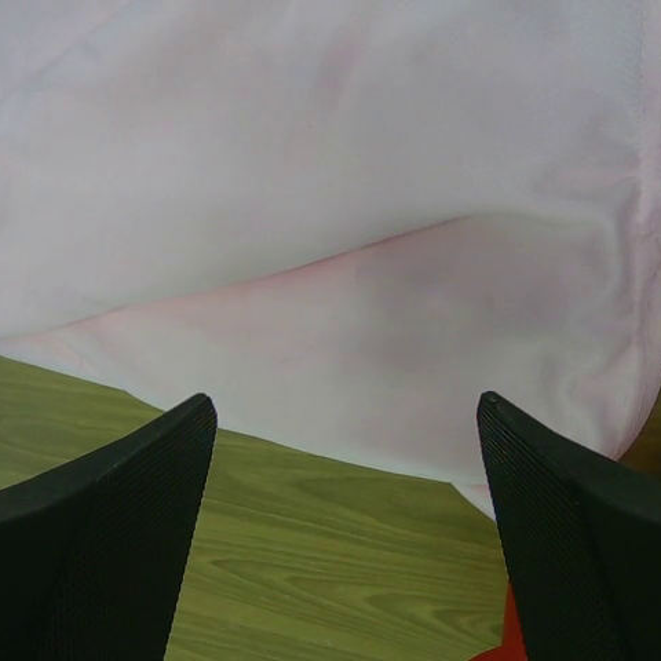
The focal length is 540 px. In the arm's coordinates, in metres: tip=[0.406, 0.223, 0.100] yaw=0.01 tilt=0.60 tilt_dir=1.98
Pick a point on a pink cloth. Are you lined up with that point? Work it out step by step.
Pink cloth: pixel (338, 216)
Spot straight below the gripper: (400, 318)
Offset right in the image ≈ -0.026 m
Offset up in the image ≈ 0.041 m
Image right, in the arm's axes = (cos(yaw), sin(yaw)) = (cos(0.01), sin(0.01)) = (1.000, 0.010)
Image up, in the arm's axes = (-sin(yaw), cos(yaw)) = (-0.010, 1.000)
Move = offset right · image right + offset up · image up = -0.026 · (1.000, 0.010) + 0.041 · (-0.010, 1.000) = (-0.026, 0.041) m
Goal = tip + move = (0.406, 0.223) + (-0.026, 0.041) = (0.380, 0.264) m
Length of the move = √((-0.026)² + 0.041²) = 0.049 m
Lined up (within 0.02 m)? 0.049 ≥ 0.02, so no
